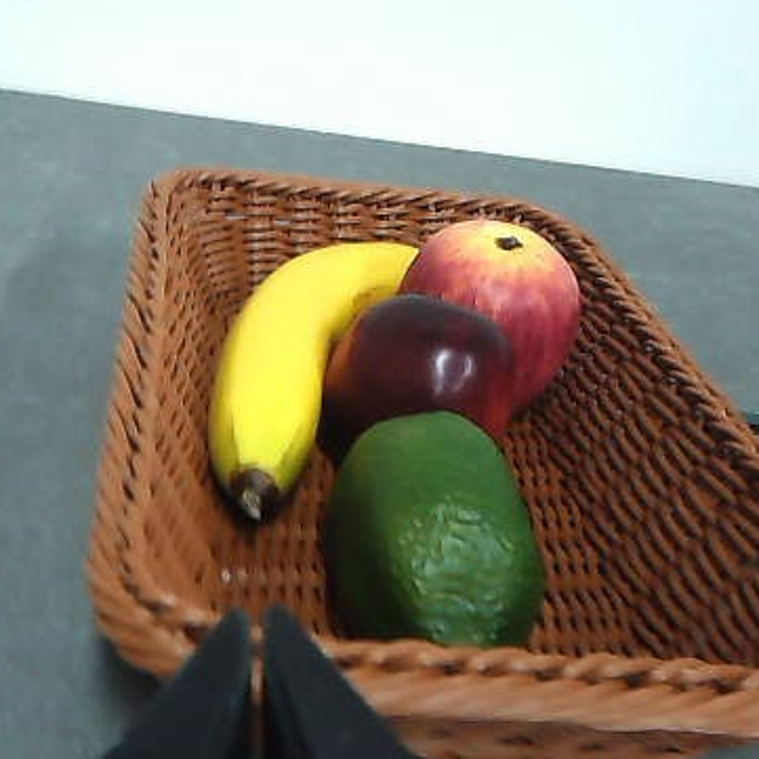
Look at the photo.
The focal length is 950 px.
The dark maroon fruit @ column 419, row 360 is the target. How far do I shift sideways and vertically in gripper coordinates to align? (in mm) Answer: Right by 51 mm / down by 23 mm.
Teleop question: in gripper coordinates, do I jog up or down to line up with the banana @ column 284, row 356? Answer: Down.
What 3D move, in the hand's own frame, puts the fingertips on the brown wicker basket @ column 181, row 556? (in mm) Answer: Left by 22 mm / down by 59 mm / forward by 125 mm.
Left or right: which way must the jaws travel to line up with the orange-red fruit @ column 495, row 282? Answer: Right.
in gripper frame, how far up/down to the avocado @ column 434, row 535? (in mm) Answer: Down by 45 mm.
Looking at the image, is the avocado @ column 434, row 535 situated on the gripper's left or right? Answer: Right.
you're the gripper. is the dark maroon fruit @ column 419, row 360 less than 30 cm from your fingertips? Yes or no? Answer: Yes.
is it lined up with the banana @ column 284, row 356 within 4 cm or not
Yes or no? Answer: Yes.
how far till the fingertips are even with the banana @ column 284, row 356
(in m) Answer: 0.206 m.
